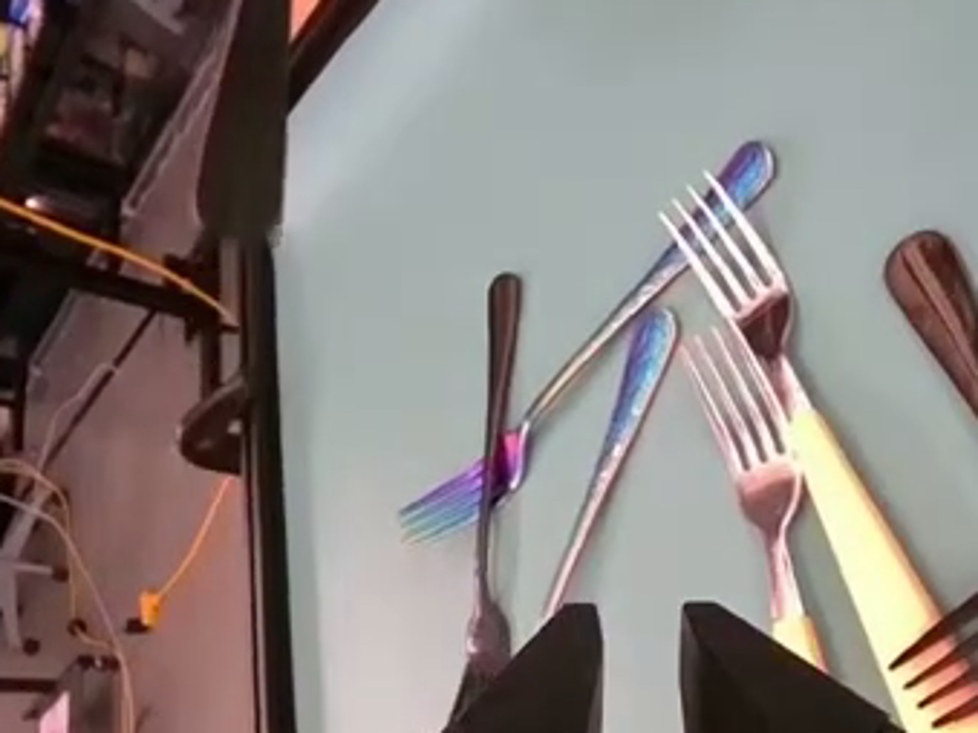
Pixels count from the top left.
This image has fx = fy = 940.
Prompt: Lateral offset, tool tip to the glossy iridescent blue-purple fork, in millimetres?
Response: Should be 54 millimeters to the left.

